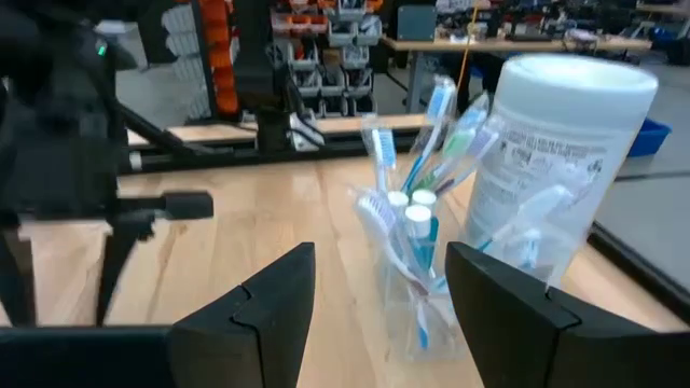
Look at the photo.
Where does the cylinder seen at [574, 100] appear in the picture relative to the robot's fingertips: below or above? above
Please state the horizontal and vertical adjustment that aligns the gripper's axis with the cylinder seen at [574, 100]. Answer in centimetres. right: 14.2 centimetres, up: 3.4 centimetres
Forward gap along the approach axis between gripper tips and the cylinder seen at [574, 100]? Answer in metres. 0.145 metres
